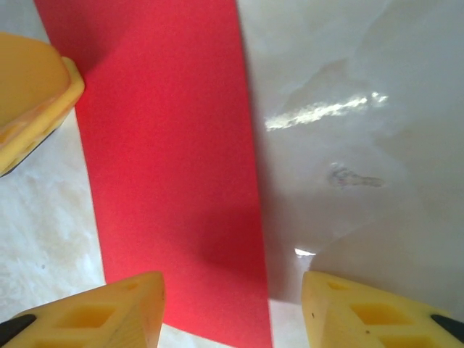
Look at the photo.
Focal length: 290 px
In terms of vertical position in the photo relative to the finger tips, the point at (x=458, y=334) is further down.
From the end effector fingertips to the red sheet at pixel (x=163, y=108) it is 67 mm.
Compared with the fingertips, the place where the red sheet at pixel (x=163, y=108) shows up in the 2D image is higher.
